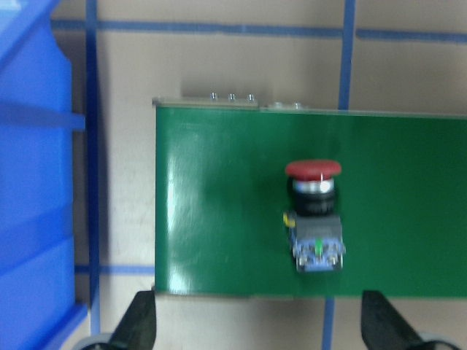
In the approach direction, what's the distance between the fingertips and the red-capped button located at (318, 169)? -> 10.0 centimeters
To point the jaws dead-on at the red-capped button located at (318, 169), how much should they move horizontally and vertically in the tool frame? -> right 4.9 centimeters; up 5.2 centimeters
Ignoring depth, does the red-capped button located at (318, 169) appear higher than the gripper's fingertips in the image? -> yes
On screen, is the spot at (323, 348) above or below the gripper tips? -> below
